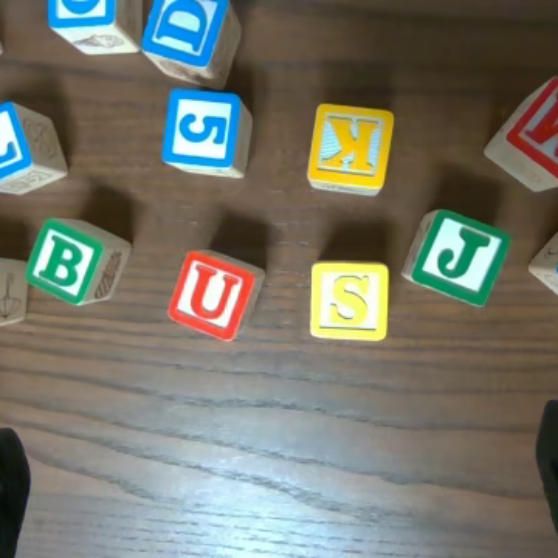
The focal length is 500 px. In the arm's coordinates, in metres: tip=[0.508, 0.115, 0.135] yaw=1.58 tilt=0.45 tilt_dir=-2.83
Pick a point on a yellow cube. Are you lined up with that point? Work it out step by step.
Yellow cube: pixel (349, 309)
Where the gripper would land: (311, 352)
Offset right in the picture ≈ 0.016 m
Offset up in the picture ≈ 0.022 m
Picture right, in the arm's axes = (cos(yaw), sin(yaw)) = (cos(1.58), sin(1.58)) = (-0.009, 1.000)
Picture up, in the arm's axes = (-sin(yaw), cos(yaw)) = (-1.000, -0.009)
Move = offset right · picture right + offset up · picture up = 0.016 · (-0.009, 1.000) + 0.022 · (-1.000, -0.009) = (-0.022, 0.016) m
New position = tip + move = (0.508, 0.115) + (-0.022, 0.016) = (0.486, 0.131) m
Distance to move = √((-0.022)² + 0.016²) = 0.027 m
Lined up (within 0.02 m)? 0.027 ≥ 0.02, so no
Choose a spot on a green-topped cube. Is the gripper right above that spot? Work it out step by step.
Green-topped cube: pixel (454, 261)
Where the gripper would land: (311, 352)
Offset right in the picture ≈ 0.056 m
Offset up in the picture ≈ 0.041 m
Picture right, in the arm's axes = (cos(yaw), sin(yaw)) = (cos(1.58), sin(1.58)) = (-0.009, 1.000)
Picture up, in the arm's axes = (-sin(yaw), cos(yaw)) = (-1.000, -0.009)
Move = offset right · picture right + offset up · picture up = 0.056 · (-0.009, 1.000) + 0.041 · (-1.000, -0.009) = (-0.042, 0.056) m
New position = tip + move = (0.508, 0.115) + (-0.042, 0.056) = (0.466, 0.171) m
Distance to move = √((-0.042)² + 0.056²) = 0.070 m
Lined up (within 0.02 m)? 0.070 ≥ 0.02, so no
